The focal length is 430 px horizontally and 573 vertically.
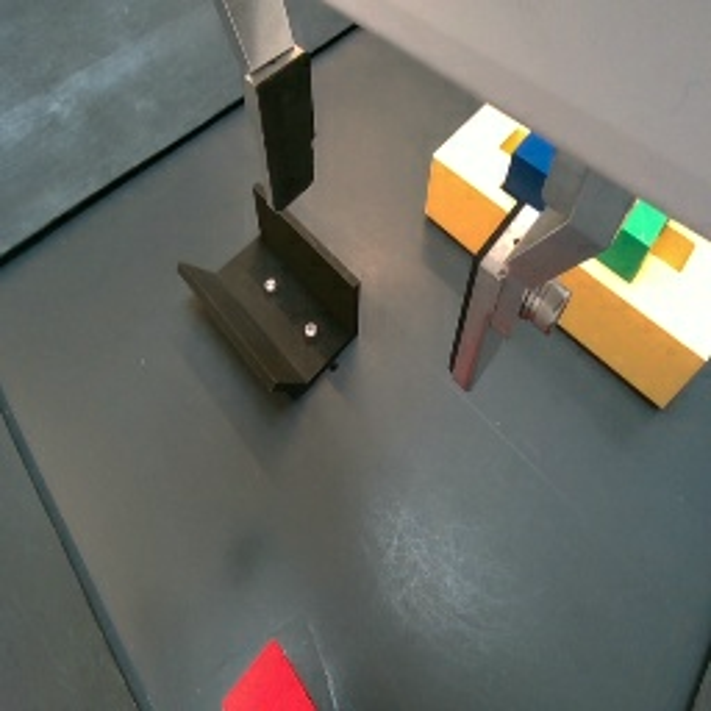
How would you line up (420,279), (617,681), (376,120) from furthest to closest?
(376,120) > (420,279) > (617,681)

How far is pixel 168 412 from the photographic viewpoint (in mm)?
334

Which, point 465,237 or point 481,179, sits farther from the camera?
point 465,237

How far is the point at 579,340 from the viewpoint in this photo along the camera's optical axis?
35.3 cm

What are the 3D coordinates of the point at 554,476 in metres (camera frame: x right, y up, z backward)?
(0.149, -0.065, -0.310)

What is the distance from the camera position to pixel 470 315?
0.128m

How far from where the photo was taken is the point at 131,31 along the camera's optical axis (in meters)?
0.438

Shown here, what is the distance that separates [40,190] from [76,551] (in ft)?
0.879

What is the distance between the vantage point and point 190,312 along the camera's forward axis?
375 millimetres

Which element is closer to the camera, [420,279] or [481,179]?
[481,179]

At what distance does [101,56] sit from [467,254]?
38.7 centimetres

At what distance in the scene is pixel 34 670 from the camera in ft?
0.750

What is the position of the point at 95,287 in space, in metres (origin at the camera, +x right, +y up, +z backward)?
(-0.227, 0.046, -0.388)

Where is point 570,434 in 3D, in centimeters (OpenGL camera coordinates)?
(16.8, -4.5, -32.4)

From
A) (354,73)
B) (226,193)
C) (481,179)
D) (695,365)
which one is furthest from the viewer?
(354,73)

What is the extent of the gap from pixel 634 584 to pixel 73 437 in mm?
402

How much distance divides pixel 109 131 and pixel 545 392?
0.448 meters

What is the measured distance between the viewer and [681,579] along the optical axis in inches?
11.03

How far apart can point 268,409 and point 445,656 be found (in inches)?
6.96

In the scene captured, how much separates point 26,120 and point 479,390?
444 millimetres

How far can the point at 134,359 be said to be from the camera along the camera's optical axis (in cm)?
35.5

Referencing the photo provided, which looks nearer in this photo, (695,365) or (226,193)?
(695,365)

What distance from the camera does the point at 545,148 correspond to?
0.333m
